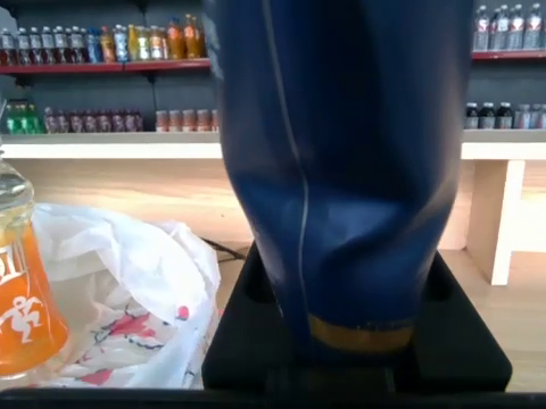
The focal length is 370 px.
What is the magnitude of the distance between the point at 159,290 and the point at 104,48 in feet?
5.17

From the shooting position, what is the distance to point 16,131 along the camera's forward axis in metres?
1.70

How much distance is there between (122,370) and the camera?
0.35 m

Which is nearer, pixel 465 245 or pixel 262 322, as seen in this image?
pixel 262 322

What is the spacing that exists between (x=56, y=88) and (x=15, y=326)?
182.4 cm

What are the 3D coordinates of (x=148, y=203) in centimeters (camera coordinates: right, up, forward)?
(-20.1, 0.1, 62.8)

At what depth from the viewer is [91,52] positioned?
166.5 cm

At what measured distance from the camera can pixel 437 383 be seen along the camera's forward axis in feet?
0.20

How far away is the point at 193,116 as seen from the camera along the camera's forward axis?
1787 mm

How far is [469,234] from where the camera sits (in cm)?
49.4

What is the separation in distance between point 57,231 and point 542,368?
0.49 metres

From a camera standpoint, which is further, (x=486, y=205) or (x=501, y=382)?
(x=486, y=205)

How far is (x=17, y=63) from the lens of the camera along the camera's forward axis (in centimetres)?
163.7

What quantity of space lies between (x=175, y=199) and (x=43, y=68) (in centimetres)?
142.9

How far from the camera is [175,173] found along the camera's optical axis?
59.5 cm

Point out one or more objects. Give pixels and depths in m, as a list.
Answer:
- blue tube (337, 170): 0.049 m

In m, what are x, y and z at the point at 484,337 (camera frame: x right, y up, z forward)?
(0.039, -0.025, 0.066)

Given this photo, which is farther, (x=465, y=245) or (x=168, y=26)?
(x=168, y=26)
